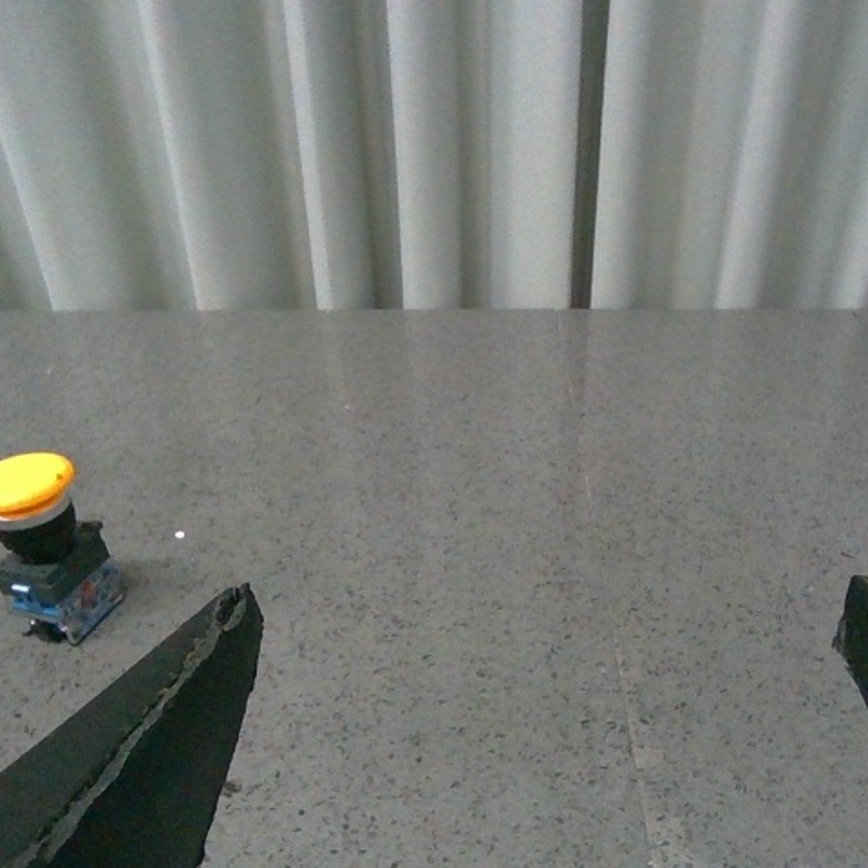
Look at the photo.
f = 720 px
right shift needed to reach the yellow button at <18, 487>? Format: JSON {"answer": false}
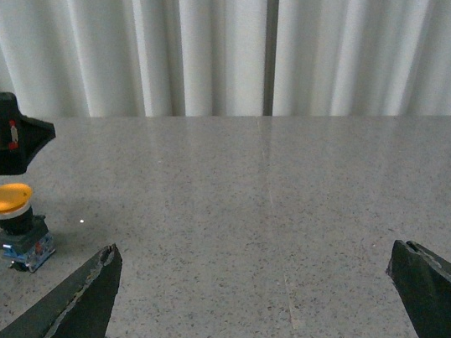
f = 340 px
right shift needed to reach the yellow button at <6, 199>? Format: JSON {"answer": false}
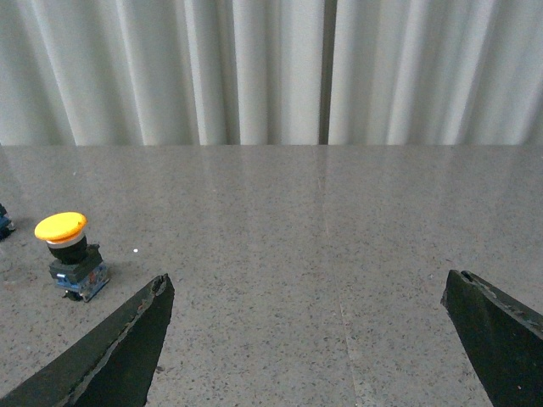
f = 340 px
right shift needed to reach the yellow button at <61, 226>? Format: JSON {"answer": false}
